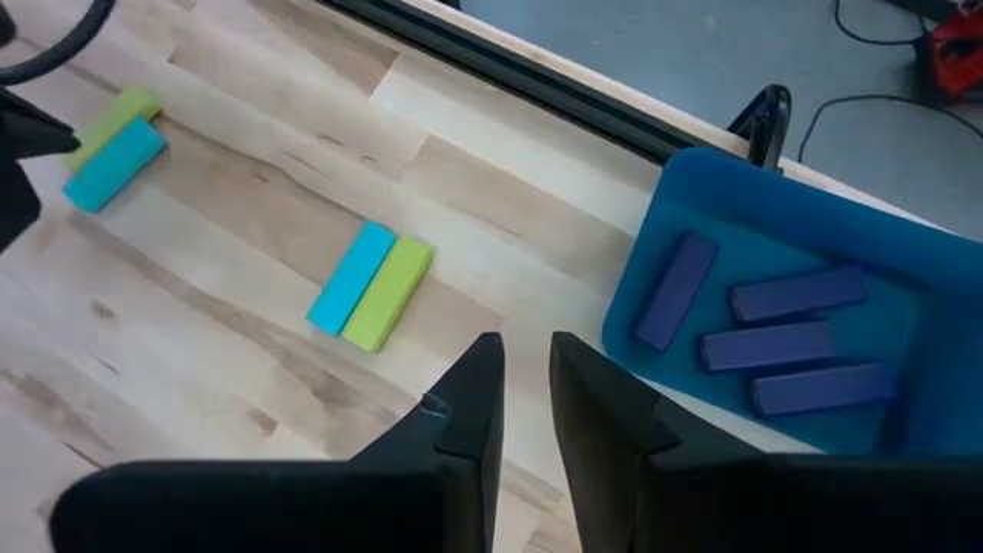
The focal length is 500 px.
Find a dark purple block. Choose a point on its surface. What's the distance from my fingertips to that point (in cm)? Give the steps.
Where the fingertips would meet: pixel (537, 357), depth: about 10.9 cm
Dark purple block: pixel (827, 289), depth: about 29.7 cm
Ahead = object depth - fingertip depth = 29.7 - 10.9 = 18.8 cm
Right of the fingertips: about 19.3 cm
Down from the fingertips: about -0.8 cm
Straight-line distance = sqrt(ahead^2 + right^2 + down^2) = sqrt(18.8^2 + 19.3^2 + (-0.8)^2) = 27.0 cm
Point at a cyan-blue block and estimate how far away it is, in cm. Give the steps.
Position in the image: (329, 314)
Edges: (320, 329), (383, 225)
Size in pixels = sqrt((383 - 320)^2 + (329 - 225)^2) = 122 px
Real size: about 7.8 cm
Distance from the camera = focal length * real size / size in pixels = 500 * 7.8 / 122 = 32.0 cm
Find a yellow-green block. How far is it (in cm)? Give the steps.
Position in the image: (397, 278)
Edges: (359, 344), (417, 242)
Size in pixels = sqrt((417 - 359)^2 + (344 - 242)^2) = 117 px
Real size: about 7.5 cm
Distance from the camera = focal length * real size / size in pixels = 500 * 7.5 / 117 = 32.1 cm
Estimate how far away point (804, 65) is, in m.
1.23
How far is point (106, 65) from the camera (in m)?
0.39
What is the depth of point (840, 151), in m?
1.17
